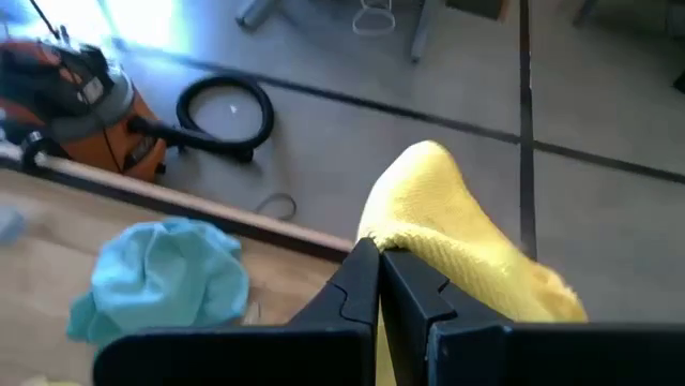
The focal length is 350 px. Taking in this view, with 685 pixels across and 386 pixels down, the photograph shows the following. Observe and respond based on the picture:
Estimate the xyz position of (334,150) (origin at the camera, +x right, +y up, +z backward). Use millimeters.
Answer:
(-72, 225, -1814)

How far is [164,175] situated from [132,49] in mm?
1096

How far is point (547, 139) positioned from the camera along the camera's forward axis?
1978mm

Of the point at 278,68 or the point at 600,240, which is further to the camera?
the point at 278,68

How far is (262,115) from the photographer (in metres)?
1.89

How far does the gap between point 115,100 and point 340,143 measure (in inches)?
39.68

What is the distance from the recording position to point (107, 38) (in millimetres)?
2230

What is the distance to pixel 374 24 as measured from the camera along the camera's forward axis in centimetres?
251.7

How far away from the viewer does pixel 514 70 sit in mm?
2347

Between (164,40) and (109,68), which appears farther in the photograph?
(164,40)

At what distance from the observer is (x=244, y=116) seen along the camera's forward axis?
6.271 ft

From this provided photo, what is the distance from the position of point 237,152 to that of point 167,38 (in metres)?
1.26

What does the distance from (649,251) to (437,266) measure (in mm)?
2061

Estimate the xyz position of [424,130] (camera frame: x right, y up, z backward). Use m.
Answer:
(0.429, 0.359, -1.962)

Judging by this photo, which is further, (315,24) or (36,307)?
(315,24)

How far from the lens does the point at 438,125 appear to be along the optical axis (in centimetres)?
198.8

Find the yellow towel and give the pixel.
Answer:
(429, 214)

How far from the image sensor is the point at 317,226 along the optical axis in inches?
61.10
